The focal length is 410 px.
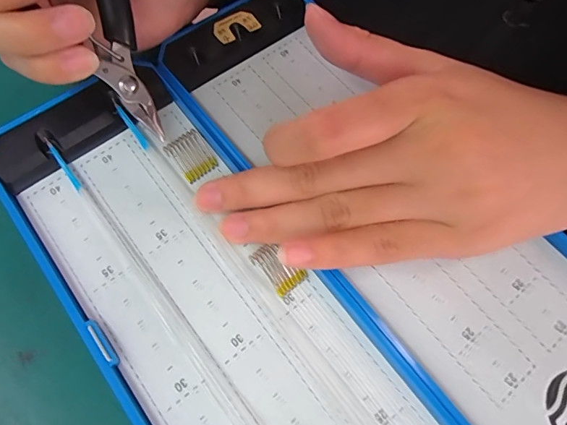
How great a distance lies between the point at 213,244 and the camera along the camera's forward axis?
0.17 meters

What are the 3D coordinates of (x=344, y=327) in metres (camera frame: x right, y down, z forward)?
(0.022, 0.043, 0.167)

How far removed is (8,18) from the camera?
12.0cm

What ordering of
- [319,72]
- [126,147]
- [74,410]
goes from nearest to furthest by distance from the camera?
[74,410] < [126,147] < [319,72]

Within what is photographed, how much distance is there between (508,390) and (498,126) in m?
0.10

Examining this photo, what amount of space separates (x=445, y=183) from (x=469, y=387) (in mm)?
77

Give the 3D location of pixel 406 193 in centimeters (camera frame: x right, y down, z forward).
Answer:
(4.0, -0.7, 14.8)

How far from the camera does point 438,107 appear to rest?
14.4cm

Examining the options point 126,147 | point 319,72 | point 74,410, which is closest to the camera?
point 74,410

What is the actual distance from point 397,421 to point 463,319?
0.05 m

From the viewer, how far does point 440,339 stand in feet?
0.56

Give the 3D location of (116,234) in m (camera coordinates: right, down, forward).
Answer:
(-0.069, 0.009, 0.162)

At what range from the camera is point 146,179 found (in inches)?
6.81

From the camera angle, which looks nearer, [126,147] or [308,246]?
[308,246]

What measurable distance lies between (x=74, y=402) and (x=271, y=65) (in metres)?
0.17

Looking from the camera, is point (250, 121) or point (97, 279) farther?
point (250, 121)

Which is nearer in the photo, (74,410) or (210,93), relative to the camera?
(74,410)

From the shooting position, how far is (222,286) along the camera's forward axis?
0.16 m

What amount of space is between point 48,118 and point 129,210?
57 millimetres

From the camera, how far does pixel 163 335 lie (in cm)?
15.4

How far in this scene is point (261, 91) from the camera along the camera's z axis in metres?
0.20

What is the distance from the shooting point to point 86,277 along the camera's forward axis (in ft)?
0.51

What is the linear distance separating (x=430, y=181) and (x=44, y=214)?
5.85 inches
